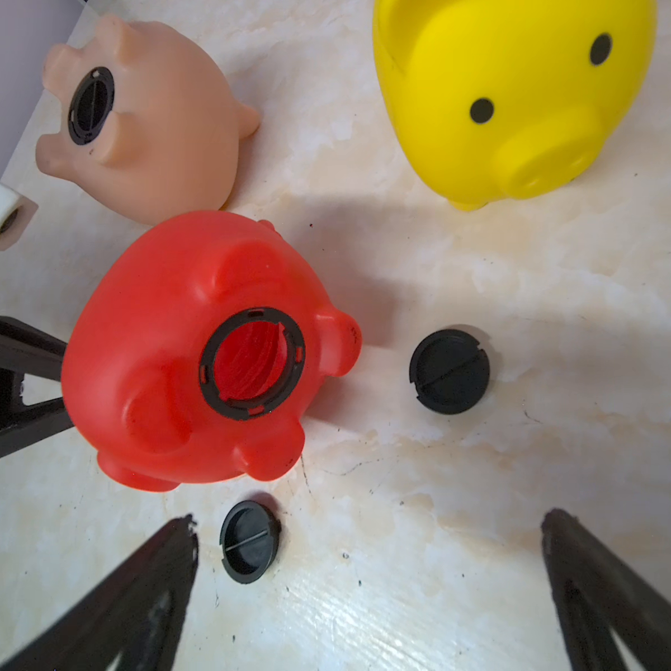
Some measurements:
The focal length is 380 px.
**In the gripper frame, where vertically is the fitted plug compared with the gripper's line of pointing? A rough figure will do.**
Roughly 10cm up.

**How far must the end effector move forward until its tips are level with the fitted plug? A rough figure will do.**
About 19cm, forward only.

